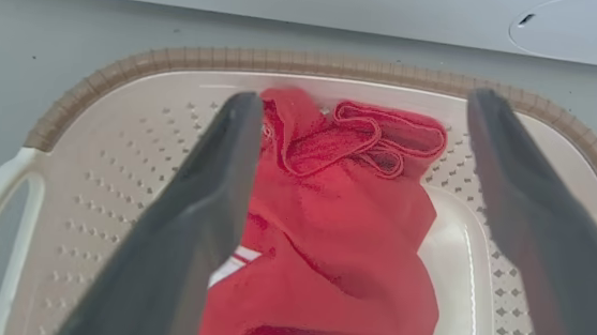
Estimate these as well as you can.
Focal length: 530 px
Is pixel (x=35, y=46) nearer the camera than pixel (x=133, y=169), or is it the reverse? pixel (x=133, y=169)
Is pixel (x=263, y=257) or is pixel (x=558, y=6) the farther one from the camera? pixel (x=558, y=6)
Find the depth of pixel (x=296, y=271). 263 mm
